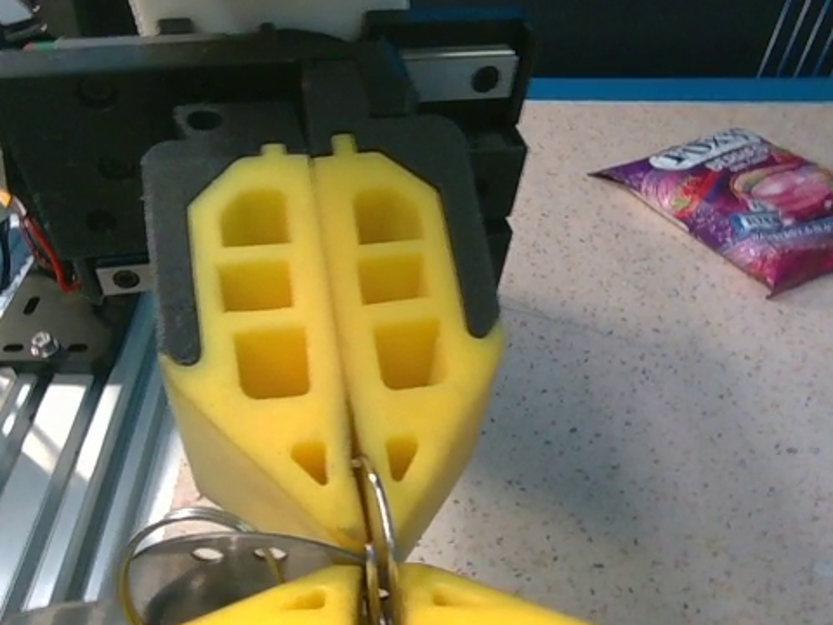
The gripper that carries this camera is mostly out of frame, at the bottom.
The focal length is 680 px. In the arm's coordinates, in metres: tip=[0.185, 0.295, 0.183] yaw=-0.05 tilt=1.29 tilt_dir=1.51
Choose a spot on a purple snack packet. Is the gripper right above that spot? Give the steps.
Purple snack packet: pixel (757, 200)
Where the gripper would land: below the image
Error right in the image ≈ 0.252 m
Error up in the image ≈ 0.342 m
Image right, in the arm's axes = (cos(yaw), sin(yaw)) = (cos(-0.05), sin(-0.05)) = (0.999, -0.050)
Image up, in the arm's axes = (-sin(yaw), cos(yaw)) = (0.050, 0.999)
Move = error right * image right + error up * image up = 0.252 * (0.999, -0.050) + 0.342 * (0.050, 0.999) = (0.269, 0.329) m
New position = tip + move = (0.185, 0.295) + (0.269, 0.329) = (0.454, 0.624) m
Distance to move = sqrt(0.269^2 + 0.329^2) = 0.425 m
Lined up (within 0.02 m)? 0.425 >= 0.02, so no
